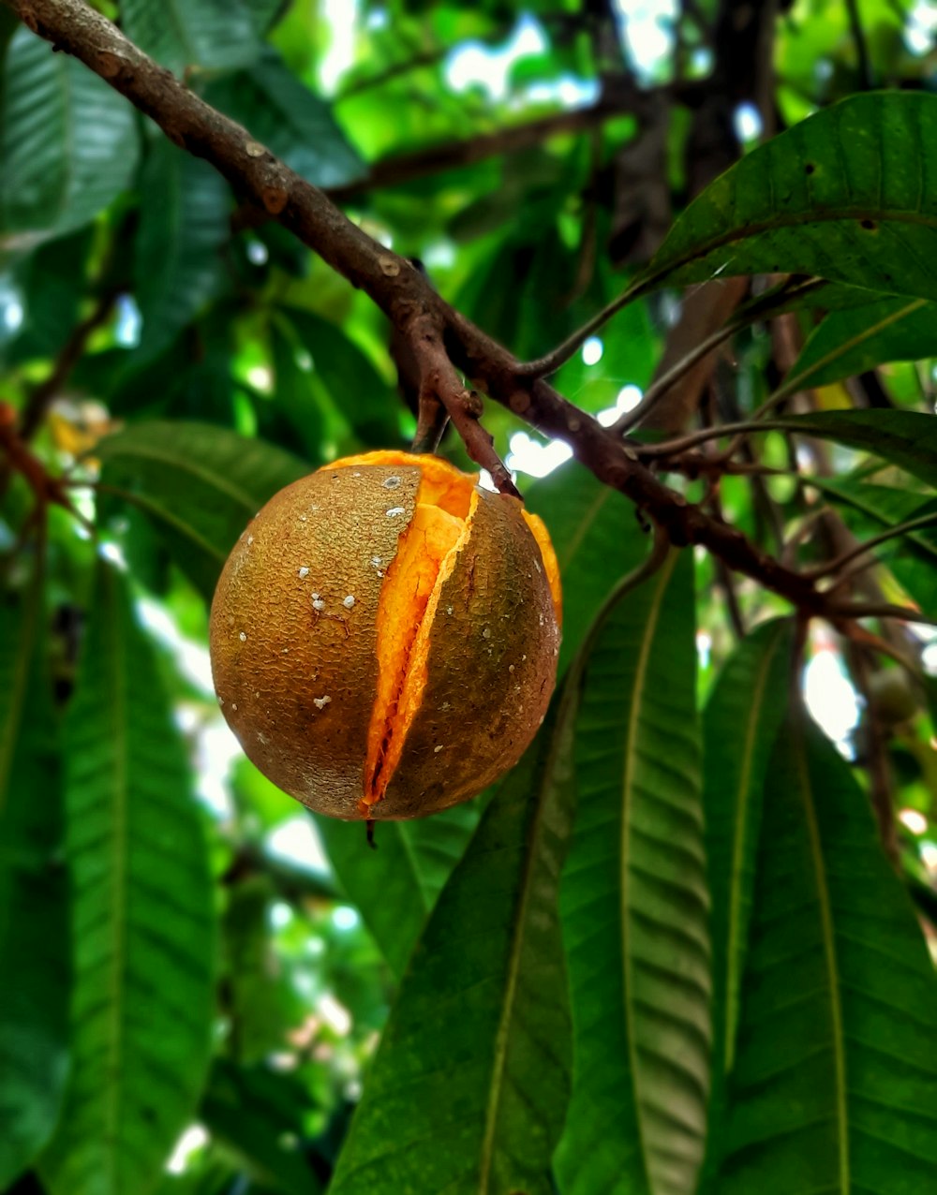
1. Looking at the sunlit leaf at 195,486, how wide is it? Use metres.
~0.058 metres
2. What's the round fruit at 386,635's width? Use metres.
~0.079 metres
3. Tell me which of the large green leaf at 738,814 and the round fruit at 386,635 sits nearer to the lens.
The round fruit
